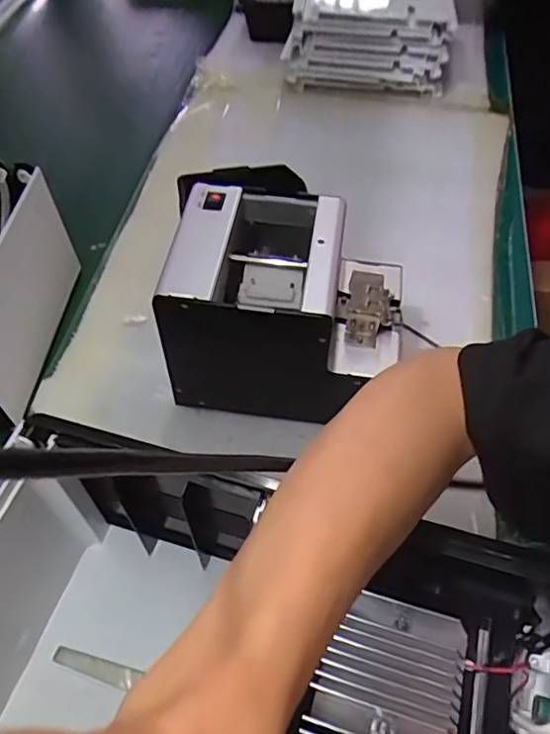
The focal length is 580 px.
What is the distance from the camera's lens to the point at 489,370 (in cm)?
27.8

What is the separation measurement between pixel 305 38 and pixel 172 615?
732 mm

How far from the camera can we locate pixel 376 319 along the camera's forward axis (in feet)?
1.459

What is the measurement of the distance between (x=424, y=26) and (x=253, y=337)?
0.575 metres

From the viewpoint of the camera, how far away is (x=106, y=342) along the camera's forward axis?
0.544 metres

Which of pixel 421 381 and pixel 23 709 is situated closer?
pixel 421 381

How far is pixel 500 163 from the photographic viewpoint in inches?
27.37

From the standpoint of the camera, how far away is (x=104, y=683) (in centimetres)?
37.8

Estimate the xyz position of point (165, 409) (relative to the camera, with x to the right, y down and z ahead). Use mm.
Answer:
(-97, 37, 514)

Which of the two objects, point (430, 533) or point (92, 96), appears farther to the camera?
point (92, 96)

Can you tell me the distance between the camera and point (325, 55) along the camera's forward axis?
2.595ft

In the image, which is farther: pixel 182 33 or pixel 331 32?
pixel 182 33

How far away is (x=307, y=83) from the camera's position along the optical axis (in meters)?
0.812

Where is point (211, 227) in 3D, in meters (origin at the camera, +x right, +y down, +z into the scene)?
(-0.050, -0.109, 0.450)

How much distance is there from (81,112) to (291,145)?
105.0 cm

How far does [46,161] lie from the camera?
67.23 inches

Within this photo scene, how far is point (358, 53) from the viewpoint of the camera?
79.5 cm

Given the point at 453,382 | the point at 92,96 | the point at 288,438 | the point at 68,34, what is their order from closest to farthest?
the point at 453,382 < the point at 288,438 < the point at 68,34 < the point at 92,96

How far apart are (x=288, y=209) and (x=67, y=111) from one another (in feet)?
4.592

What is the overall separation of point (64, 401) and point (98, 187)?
1406 millimetres

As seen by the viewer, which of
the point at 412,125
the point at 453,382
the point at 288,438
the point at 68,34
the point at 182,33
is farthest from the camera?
the point at 68,34

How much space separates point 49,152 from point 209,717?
1.815 m

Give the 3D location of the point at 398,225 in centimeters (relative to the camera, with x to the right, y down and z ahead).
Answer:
(16.4, -18.9, 77.0)
